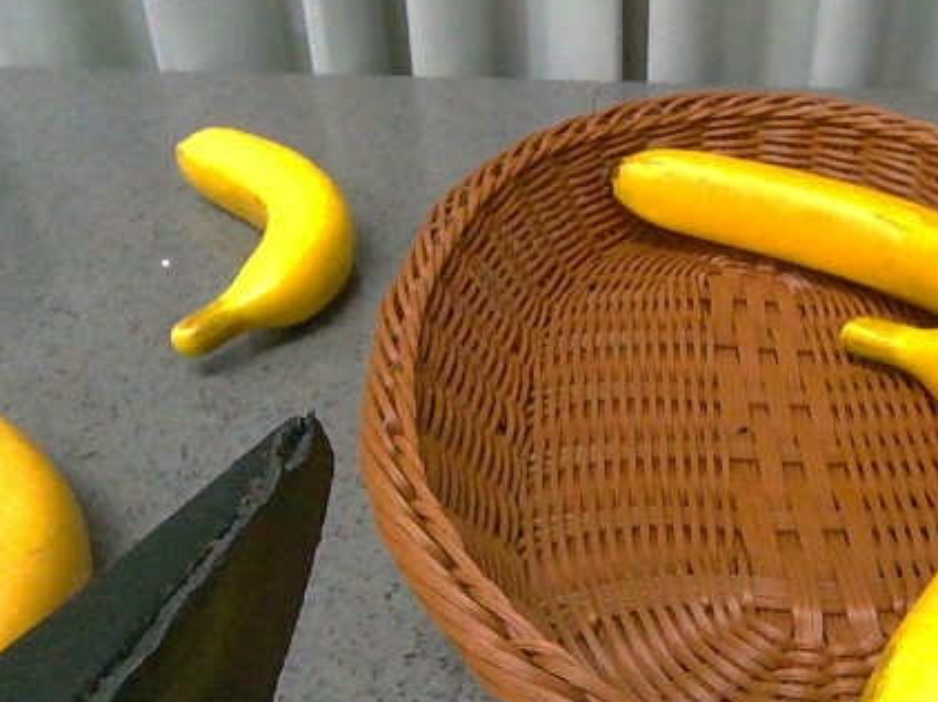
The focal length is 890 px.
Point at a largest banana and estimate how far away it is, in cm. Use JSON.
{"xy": [850, 232], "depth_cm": 36.2}
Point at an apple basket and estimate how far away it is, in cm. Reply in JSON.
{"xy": [667, 512], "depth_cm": 27.9}
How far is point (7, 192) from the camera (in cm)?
49.5
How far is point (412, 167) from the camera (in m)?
0.515
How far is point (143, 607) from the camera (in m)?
0.073
